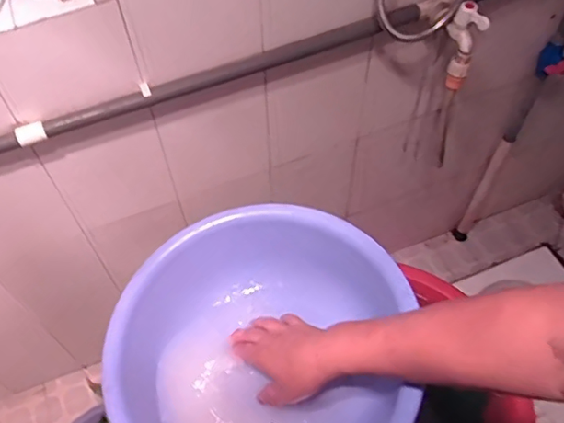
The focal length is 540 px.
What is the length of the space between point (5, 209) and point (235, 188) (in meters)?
0.448

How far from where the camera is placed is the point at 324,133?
1.104 m

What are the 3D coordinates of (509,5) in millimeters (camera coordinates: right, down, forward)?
(413, -379, 1044)

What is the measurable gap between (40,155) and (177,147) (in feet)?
0.778

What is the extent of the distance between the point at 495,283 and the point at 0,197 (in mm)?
1362

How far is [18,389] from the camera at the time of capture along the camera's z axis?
55.97 inches

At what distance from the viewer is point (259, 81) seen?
2.965 feet

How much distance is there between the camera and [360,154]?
119.6 cm

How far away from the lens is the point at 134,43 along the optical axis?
76.1 centimetres

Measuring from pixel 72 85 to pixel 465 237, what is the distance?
4.190ft

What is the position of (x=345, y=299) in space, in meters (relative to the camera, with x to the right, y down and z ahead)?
(0.076, 0.110, 0.683)

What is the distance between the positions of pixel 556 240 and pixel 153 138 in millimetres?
1299

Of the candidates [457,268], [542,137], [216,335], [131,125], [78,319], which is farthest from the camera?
[457,268]

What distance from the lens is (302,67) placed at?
0.911m

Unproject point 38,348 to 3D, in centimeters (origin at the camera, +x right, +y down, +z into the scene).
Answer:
(-63.7, 35.6, 133.5)

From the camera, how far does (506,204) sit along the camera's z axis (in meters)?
1.642

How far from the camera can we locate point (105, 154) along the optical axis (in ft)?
2.970

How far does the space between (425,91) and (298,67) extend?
0.319 metres

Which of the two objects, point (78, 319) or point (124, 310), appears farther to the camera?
point (78, 319)

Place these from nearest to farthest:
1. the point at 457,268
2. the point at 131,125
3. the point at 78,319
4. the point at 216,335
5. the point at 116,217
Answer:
1. the point at 216,335
2. the point at 131,125
3. the point at 116,217
4. the point at 78,319
5. the point at 457,268

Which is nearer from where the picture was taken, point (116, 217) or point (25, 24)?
point (25, 24)

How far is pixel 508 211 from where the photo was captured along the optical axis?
5.504ft

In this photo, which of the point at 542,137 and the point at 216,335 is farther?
the point at 542,137
